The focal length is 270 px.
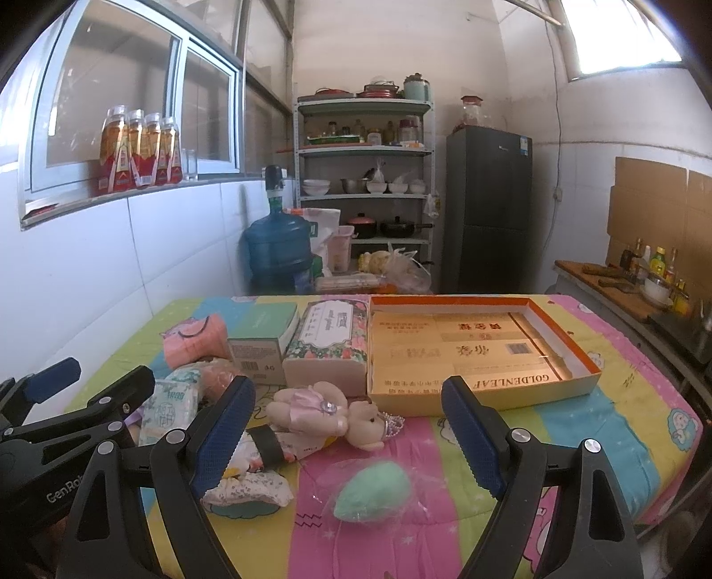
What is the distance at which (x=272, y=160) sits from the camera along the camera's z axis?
70.94 inches

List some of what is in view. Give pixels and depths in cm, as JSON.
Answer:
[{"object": "wrapped green egg-shaped sponge", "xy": [372, 490], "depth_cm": 15.4}, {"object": "pink-dressed plush bear", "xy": [329, 412], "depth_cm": 22.2}]

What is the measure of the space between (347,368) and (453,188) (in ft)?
6.60

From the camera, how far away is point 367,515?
145mm

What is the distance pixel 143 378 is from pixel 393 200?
2.23 metres

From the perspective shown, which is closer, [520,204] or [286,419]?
[286,419]

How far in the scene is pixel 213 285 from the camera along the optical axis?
30.79 inches

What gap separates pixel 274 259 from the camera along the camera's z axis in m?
1.01

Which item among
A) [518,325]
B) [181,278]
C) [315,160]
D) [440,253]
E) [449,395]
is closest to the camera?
[449,395]

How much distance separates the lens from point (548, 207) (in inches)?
62.64

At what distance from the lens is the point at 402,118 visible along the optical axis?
185.3 cm

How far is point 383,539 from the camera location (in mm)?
144

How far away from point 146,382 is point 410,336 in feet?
1.10

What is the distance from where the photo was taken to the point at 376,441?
0.698ft

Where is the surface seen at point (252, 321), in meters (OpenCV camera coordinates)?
(-0.116, 0.019, 0.313)

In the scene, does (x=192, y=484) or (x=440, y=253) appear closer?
(x=192, y=484)

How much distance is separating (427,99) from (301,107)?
0.91 m

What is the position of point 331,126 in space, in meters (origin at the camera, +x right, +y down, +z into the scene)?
(-0.149, -1.433, 1.866)
